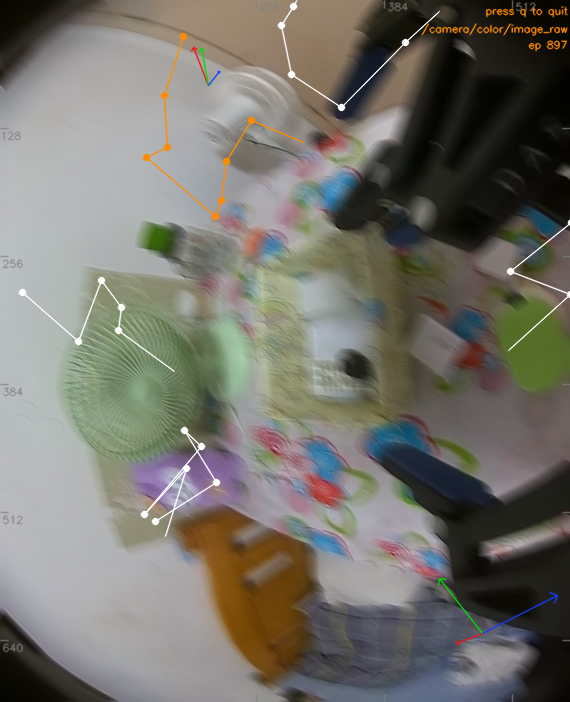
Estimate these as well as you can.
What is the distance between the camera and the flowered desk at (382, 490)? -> It's roughly 12.6 in from the lens.
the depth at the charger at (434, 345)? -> 10.3 in from the camera.
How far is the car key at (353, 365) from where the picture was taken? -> Approximately 12.2 in.
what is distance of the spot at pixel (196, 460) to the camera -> Looks like 18.4 in.
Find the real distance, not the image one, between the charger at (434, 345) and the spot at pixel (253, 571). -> roughly 29.4 in
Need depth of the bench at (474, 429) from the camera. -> The depth is 9.9 in.
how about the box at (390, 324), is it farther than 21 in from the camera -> no
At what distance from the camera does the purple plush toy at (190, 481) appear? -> Depth: 17.1 in.
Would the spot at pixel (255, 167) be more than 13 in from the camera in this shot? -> yes
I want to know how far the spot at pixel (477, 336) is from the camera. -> It's 9.9 in away.
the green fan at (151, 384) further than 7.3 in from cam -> yes
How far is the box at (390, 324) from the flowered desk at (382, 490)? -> 9.0 in
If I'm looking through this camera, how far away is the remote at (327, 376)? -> I'd estimate 13.5 in.
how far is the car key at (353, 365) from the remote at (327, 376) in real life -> ~1.9 in
